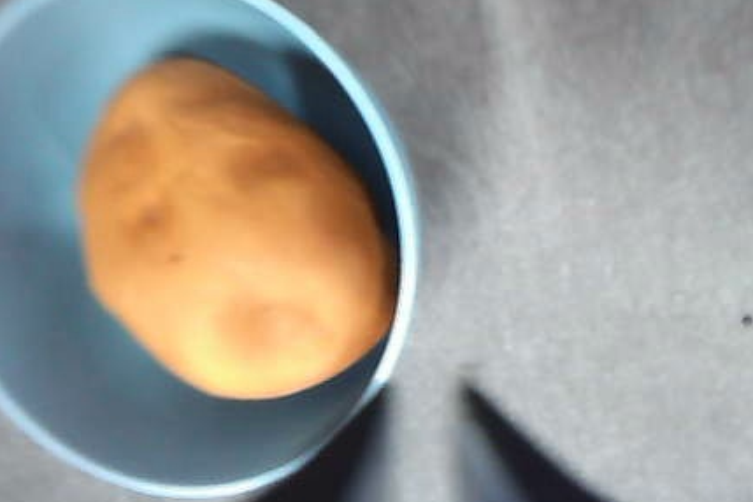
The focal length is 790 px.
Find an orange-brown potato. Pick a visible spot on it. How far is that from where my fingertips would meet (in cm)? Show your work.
Where the fingertips would meet: at (431, 397), depth ≈ 13.4 cm
Orange-brown potato: at (236, 248), depth ≈ 16.0 cm
Forward = object depth − fingertip depth = 16.0 − 13.4 = 2.6 cm
Right of the fingertips ≈ -3.9 cm
Down from the fingertips ≈ -2.5 cm
Distance = √(forward² + right² + down²) = √(2.6² + (-3.9)² + (-2.5)²) = 5.3 cm
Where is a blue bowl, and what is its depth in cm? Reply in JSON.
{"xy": [25, 90], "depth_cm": 19.2}
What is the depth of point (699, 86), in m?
0.197
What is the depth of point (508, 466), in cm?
9.8
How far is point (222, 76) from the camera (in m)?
0.186
